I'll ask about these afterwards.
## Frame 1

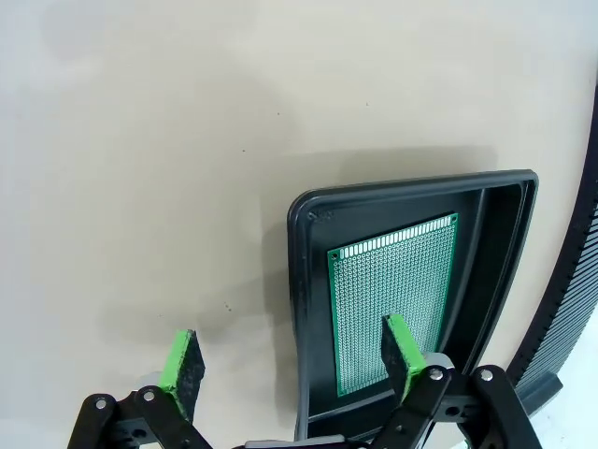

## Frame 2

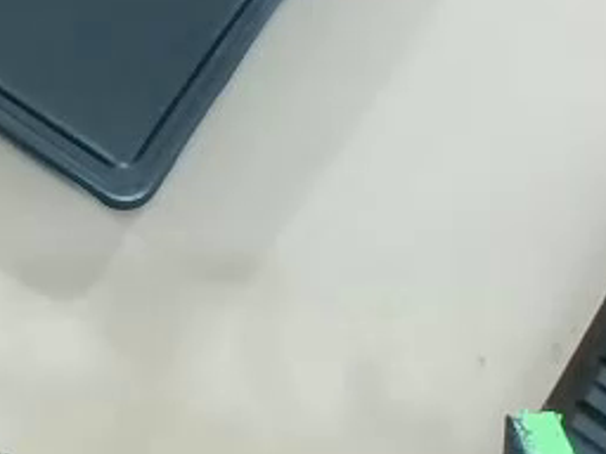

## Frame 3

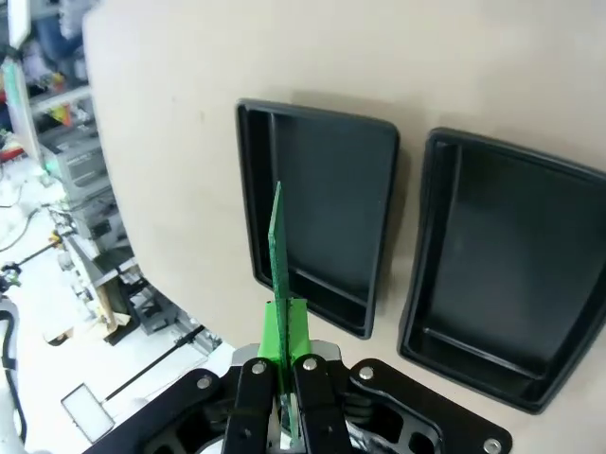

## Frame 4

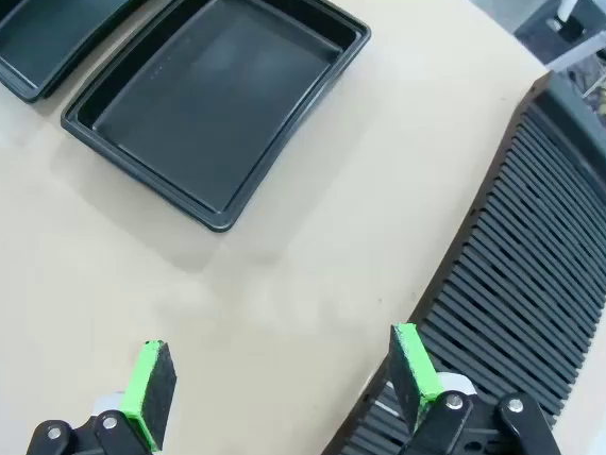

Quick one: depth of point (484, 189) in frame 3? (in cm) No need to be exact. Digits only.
19
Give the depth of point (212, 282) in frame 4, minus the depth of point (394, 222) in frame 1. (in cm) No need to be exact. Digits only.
8
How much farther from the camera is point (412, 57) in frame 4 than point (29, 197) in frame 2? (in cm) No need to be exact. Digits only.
6
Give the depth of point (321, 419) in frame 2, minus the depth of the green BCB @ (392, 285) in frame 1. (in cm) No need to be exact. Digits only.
8
